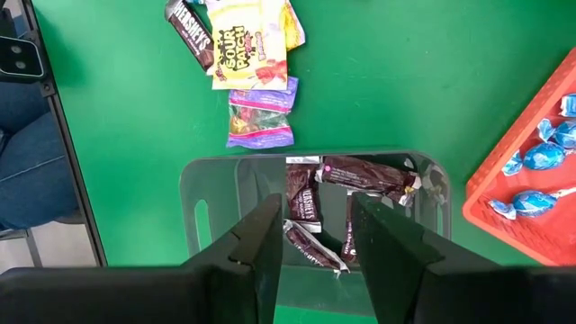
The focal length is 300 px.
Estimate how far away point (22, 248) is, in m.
1.572
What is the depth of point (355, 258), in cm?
26.7
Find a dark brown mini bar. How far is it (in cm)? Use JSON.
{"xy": [189, 33], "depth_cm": 29.3}
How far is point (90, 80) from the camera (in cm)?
35.2
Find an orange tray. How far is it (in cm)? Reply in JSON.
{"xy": [503, 194], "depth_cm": 23.4}
